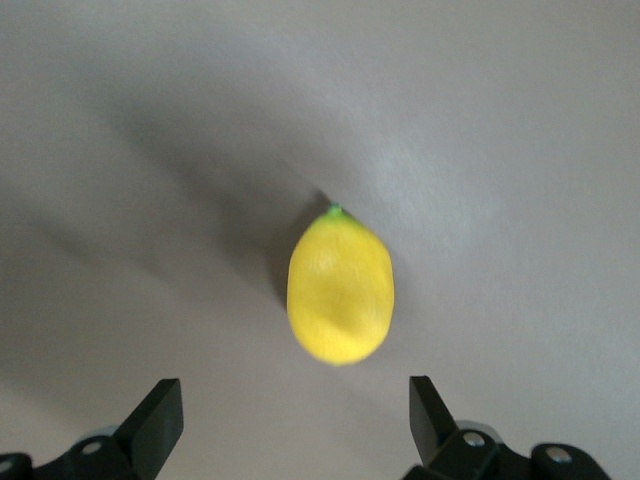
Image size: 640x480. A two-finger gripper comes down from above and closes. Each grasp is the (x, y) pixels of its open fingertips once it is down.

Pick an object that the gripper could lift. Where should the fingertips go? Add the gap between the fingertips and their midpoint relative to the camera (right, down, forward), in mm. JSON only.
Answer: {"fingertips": [[271, 288], [410, 277]], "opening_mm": 81, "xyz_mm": [10, 24, 225]}

